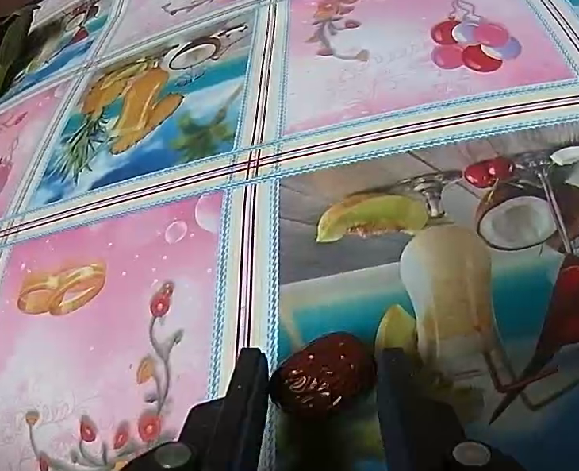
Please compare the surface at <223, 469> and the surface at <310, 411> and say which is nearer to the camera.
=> surface at <223, 469>
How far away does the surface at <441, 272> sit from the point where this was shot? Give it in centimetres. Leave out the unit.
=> 13.5
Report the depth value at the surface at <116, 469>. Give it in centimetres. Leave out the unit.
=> 13.4
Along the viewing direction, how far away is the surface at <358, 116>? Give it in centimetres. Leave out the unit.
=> 18.4
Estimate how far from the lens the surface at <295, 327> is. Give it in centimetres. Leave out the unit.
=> 14.2
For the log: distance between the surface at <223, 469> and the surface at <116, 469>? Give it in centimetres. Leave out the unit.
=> 7.8
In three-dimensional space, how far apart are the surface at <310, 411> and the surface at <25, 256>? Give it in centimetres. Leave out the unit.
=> 16.2
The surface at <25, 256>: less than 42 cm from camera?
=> yes
